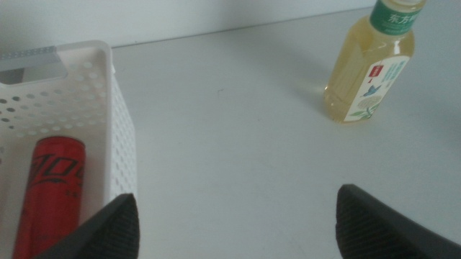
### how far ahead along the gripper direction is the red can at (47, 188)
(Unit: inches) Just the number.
6.9

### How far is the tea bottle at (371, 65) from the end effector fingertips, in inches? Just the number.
10.8

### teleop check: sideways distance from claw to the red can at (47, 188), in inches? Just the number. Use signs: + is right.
-7.1

